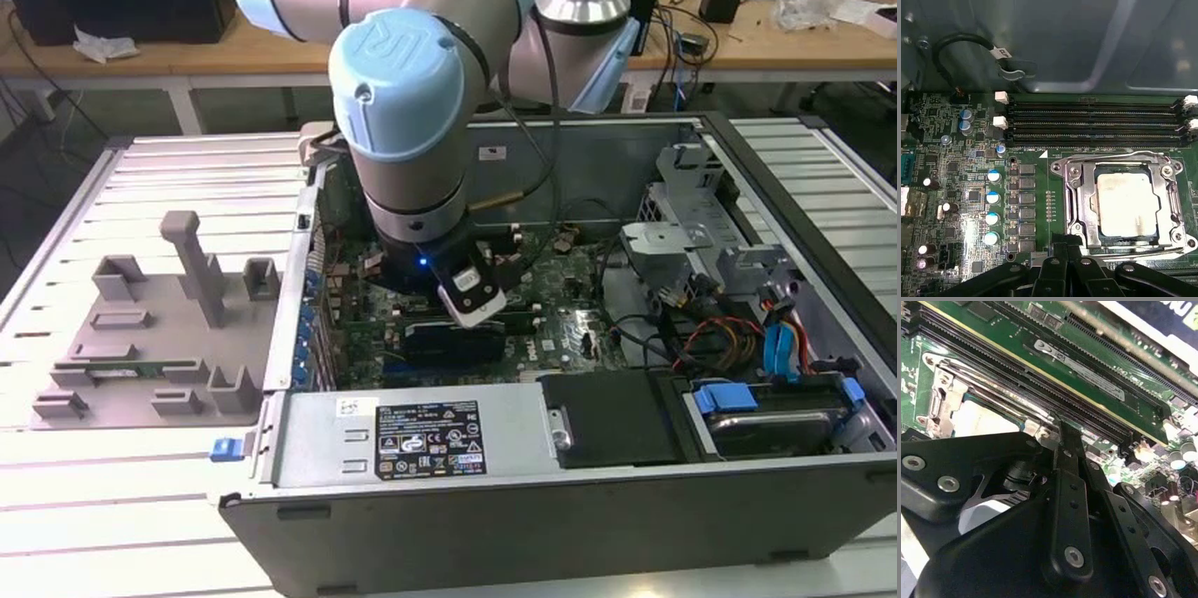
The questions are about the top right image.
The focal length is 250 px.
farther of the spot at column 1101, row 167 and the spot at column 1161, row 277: The spot at column 1101, row 167
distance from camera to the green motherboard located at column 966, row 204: 170 millimeters
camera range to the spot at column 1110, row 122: 195 millimeters
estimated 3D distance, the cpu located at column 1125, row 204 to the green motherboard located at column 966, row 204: 111 millimeters
